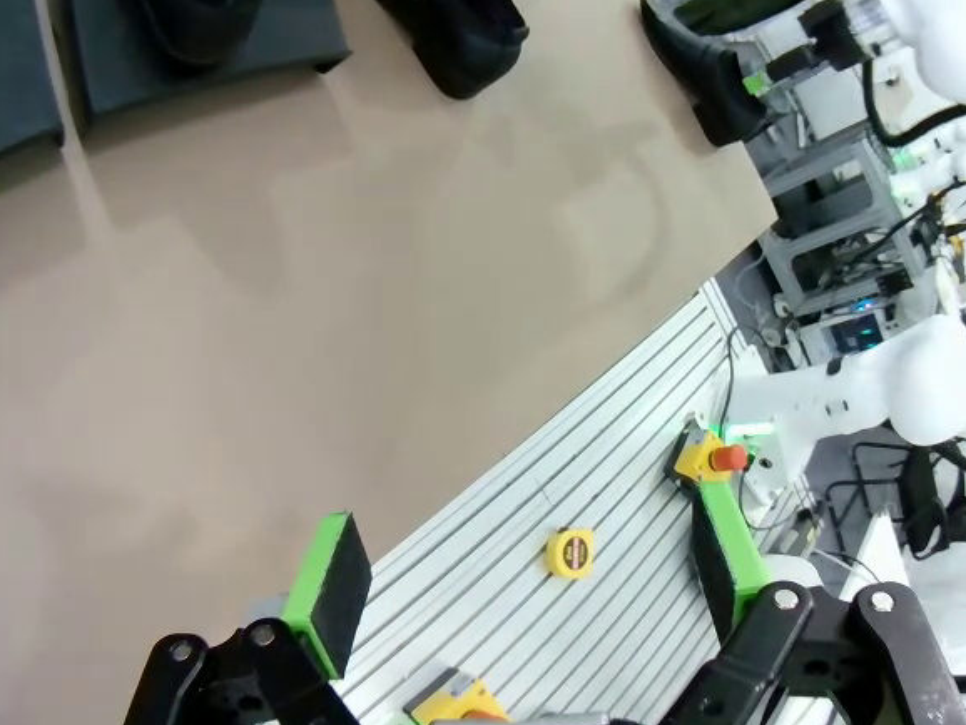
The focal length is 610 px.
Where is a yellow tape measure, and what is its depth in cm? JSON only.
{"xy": [567, 553], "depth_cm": 68.4}
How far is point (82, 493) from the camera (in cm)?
31.0
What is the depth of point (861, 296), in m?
2.481
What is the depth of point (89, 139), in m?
0.352
